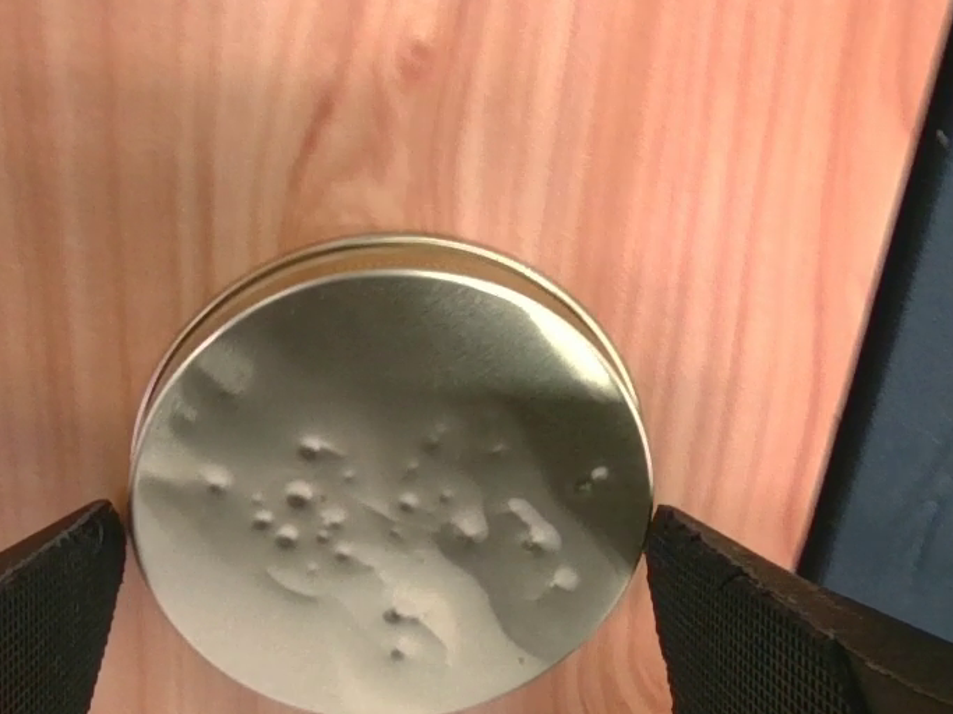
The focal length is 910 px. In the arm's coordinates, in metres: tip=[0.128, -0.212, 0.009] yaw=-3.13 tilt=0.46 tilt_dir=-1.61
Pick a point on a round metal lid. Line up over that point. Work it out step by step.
Round metal lid: pixel (395, 472)
Going straight down, the gripper lands at: (382, 531)
Gap right in the image ≈ 0.001 m
Gap up in the image ≈ 0.014 m
Image right, in the arm's axes = (cos(yaw), sin(yaw)) = (cos(-3.13), sin(-3.13)) = (-1.000, -0.012)
Image up, in the arm's axes = (-sin(yaw), cos(yaw)) = (0.012, -1.000)
Move = gap right × image right + gap up × image up = 0.001 × (-1.000, -0.012) + 0.014 × (0.012, -1.000) = (-0.001, -0.014) m
New position = tip + move = (0.128, -0.212) + (-0.001, -0.014) = (0.127, -0.226) m
Distance to move = √((-0.001)² + (-0.014)²) = 0.014 m
Already lined up (within 0.02 m)? 0.014 < 0.02, so yes
